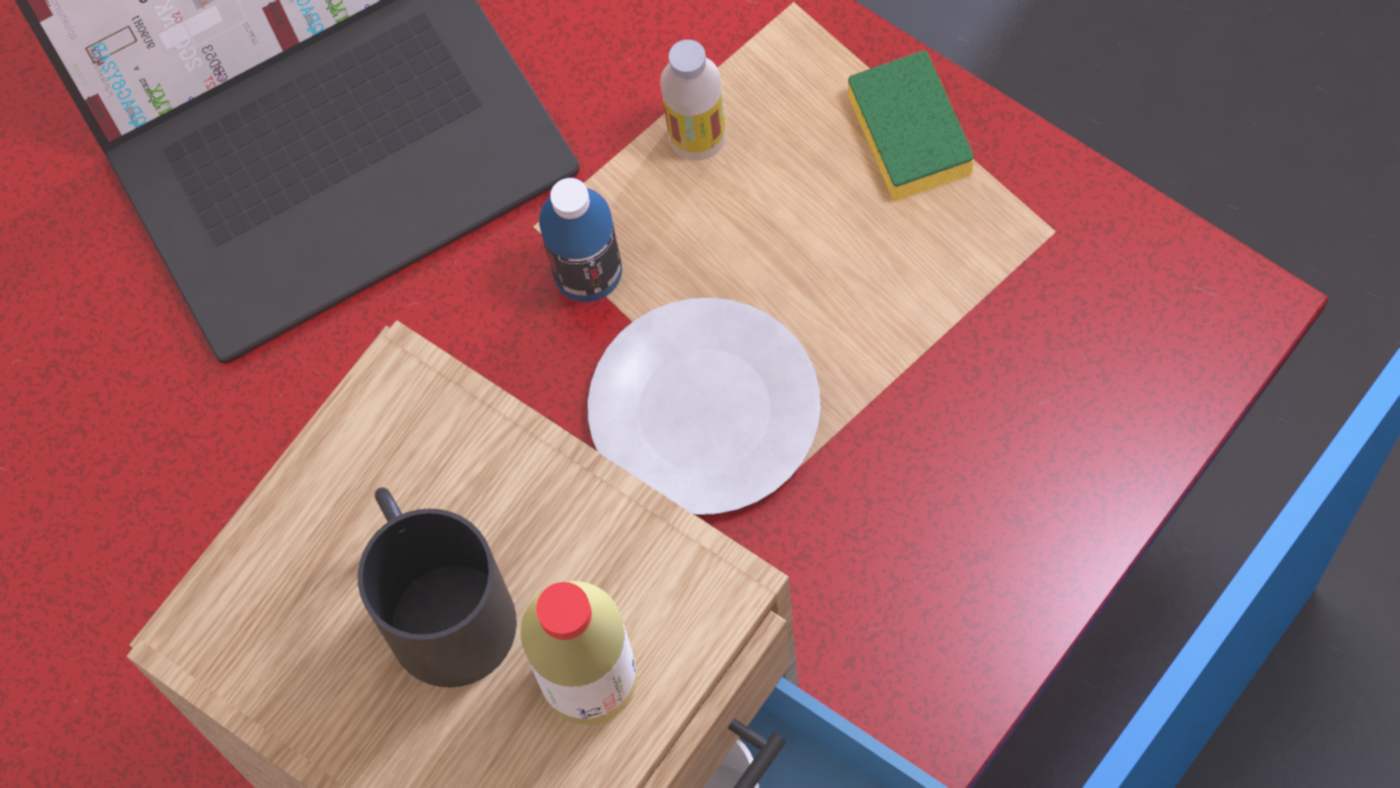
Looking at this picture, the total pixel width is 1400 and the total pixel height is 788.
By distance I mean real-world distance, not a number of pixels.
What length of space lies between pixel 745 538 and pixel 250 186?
0.543 m

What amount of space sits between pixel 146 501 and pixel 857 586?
1.969 feet

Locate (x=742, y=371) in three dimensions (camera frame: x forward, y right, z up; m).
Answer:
(2.126, 0.036, 0.019)

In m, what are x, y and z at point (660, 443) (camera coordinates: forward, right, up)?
(2.106, -0.033, -0.041)

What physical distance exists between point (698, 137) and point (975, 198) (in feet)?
0.803

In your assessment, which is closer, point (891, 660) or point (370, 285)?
point (891, 660)

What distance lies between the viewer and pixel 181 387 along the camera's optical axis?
2157mm

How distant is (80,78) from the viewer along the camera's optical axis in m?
2.172

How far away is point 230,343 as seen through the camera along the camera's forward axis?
2156mm

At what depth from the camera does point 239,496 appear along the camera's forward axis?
2.116 meters

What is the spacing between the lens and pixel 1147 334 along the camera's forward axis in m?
2.121

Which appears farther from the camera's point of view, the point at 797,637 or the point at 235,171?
the point at 235,171

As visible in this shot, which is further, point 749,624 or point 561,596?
point 749,624

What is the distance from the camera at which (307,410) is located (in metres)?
2.142

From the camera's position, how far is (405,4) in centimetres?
227.1

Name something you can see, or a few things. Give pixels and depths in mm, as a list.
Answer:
- laptop (300, 141): 2224 mm
- sponge (910, 125): 2170 mm

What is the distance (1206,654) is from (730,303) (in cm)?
53.1

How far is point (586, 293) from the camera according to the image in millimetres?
2146
